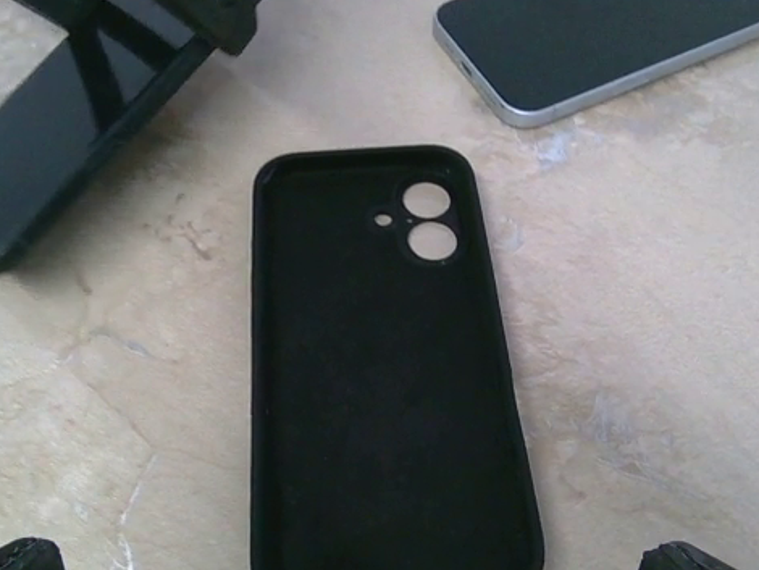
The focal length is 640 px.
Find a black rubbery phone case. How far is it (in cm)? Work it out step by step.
Pixel: (394, 499)
Opposite edges: (254, 390), (510, 374)
Size in pixels = √((510 − 254)² + (390 − 374)²) = 256 px
True size ≈ 7.7 cm
Depth = focal length × true size / size in pixels = 640 × 7.7 / 256 = 19.2 cm
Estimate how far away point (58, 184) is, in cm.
19.3
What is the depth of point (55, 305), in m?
0.207
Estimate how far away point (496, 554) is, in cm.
17.1
